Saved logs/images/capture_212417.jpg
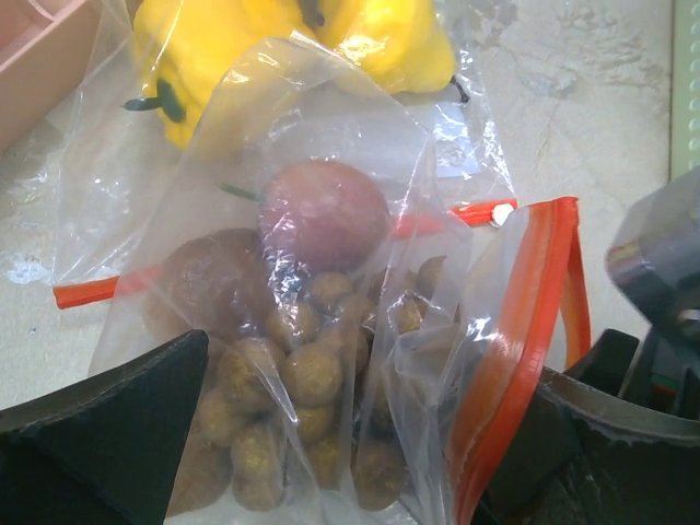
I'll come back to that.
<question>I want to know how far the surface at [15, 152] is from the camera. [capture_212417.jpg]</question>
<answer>That's 224 mm.</answer>
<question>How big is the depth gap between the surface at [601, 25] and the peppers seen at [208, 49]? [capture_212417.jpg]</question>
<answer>The surface at [601, 25] is 129 mm farther back.</answer>
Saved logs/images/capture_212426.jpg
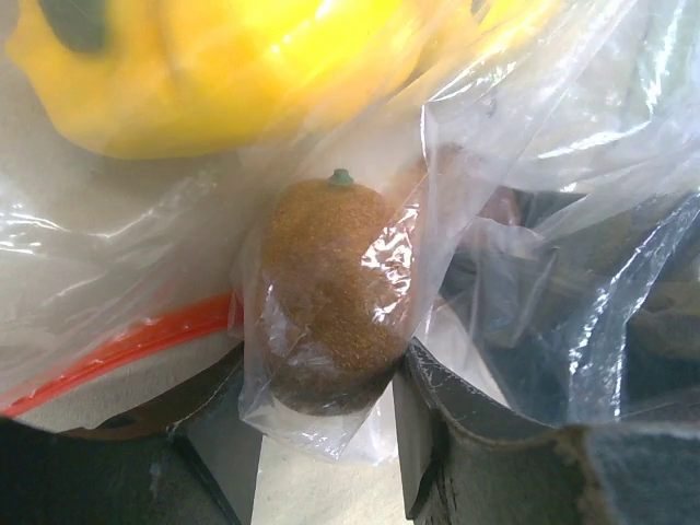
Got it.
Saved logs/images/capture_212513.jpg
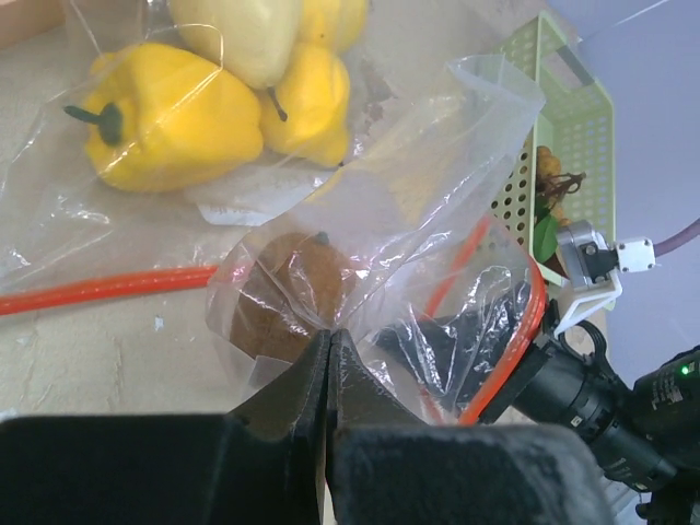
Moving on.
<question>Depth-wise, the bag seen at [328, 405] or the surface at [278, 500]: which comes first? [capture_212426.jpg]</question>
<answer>The bag seen at [328, 405] is the nearer one.</answer>
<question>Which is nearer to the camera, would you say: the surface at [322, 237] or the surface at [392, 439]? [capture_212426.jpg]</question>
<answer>the surface at [322, 237]</answer>
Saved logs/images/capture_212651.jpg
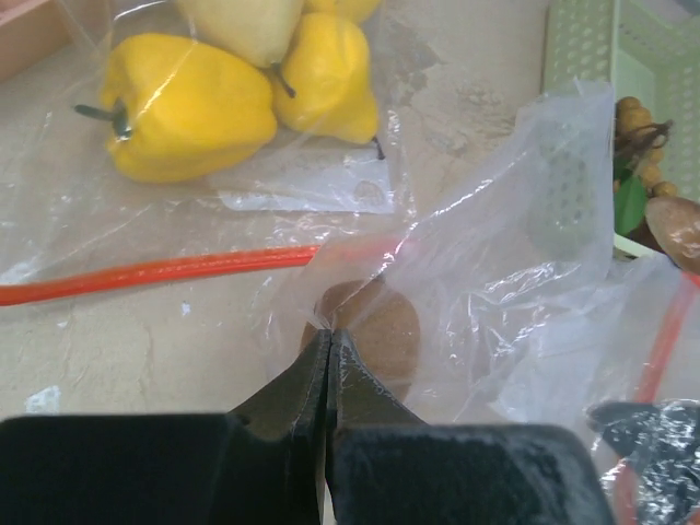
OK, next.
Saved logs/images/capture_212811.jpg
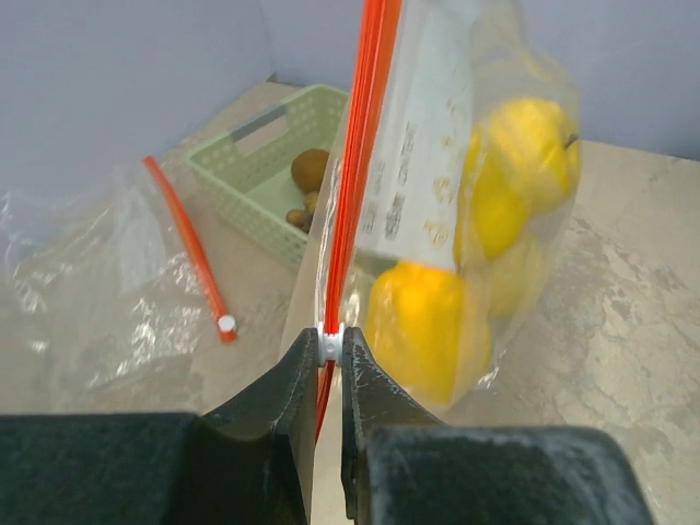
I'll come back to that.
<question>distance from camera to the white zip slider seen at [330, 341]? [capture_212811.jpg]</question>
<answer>131 mm or so.</answer>
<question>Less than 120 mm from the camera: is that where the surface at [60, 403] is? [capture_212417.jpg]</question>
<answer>yes</answer>
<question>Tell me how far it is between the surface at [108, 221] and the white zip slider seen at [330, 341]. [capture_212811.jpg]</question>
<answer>I'd say 456 mm.</answer>
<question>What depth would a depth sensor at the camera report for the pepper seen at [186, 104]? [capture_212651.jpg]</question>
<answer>About 210 mm.</answer>
